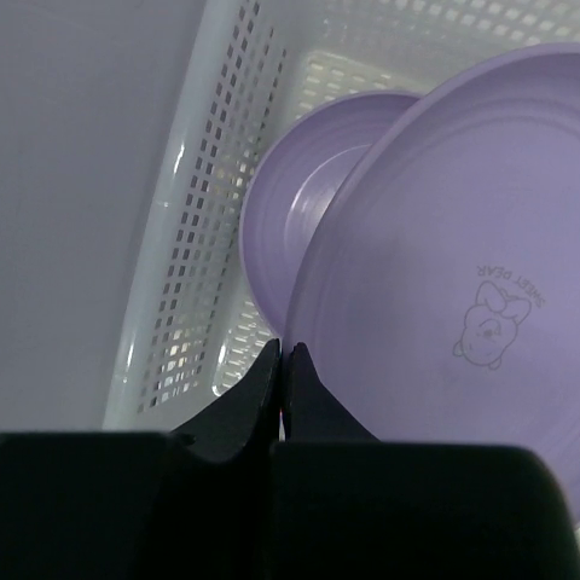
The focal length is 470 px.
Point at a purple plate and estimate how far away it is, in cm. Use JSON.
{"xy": [299, 178], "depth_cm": 33.2}
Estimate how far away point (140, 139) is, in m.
0.224
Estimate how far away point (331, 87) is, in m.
0.340
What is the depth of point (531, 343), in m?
0.187
